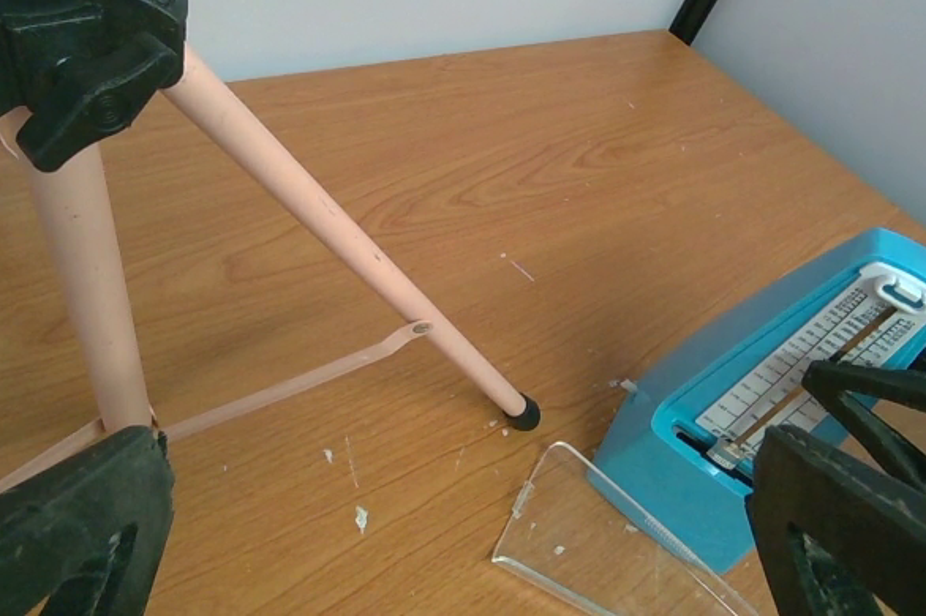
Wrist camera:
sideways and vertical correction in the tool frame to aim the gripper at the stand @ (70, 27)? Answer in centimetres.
It's 8 centimetres to the left and 6 centimetres up in the gripper's frame.
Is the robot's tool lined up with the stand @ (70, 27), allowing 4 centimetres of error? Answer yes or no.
No.
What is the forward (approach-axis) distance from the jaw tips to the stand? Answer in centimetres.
Around 6 centimetres to go.
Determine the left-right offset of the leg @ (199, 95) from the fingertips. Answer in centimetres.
About 7 centimetres to the left.
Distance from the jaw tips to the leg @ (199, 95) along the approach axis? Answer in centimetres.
8 centimetres forward.
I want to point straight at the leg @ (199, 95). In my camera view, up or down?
That's a move up.
